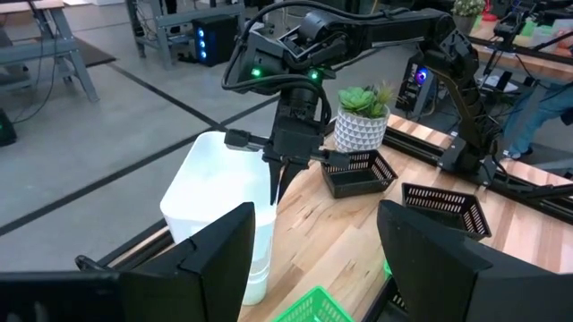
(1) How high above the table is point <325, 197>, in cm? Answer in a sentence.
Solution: Relative to the table, the height of point <325, 197> is 0cm.
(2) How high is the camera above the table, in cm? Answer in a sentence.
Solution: The lens's height over the table is 47cm.
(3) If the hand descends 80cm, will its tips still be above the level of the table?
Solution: no
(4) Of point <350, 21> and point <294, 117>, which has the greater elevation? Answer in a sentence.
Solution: Of point <350, 21> and point <294, 117>, point <350, 21> is higher.
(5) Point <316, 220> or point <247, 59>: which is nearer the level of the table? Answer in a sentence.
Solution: The one that's lower is point <316, 220>.
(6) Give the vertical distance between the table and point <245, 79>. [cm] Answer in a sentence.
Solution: Measured up from the table, point <245, 79> is at 32cm.
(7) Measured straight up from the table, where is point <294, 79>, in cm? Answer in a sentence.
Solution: Relative to the table, the height of point <294, 79> is 32cm.
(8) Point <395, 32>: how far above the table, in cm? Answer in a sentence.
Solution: Measured up from the table, point <395, 32> is at 36cm.
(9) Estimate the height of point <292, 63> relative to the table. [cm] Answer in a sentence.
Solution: Relative to the table, the height of point <292, 63> is 34cm.
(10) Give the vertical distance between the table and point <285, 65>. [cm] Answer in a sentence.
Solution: Point <285, 65> is 33cm above the table.
